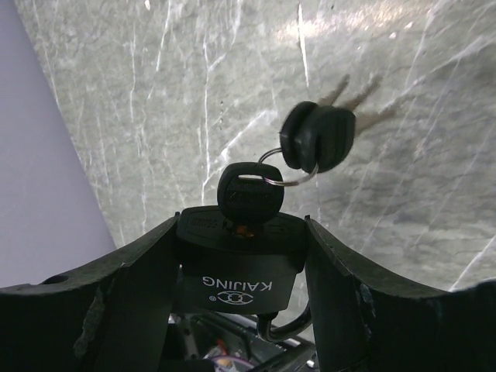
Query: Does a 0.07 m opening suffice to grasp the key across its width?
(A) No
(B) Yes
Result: B
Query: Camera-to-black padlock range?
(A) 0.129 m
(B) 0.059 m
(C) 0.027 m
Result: A
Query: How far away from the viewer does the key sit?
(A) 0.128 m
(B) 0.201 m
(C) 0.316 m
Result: A
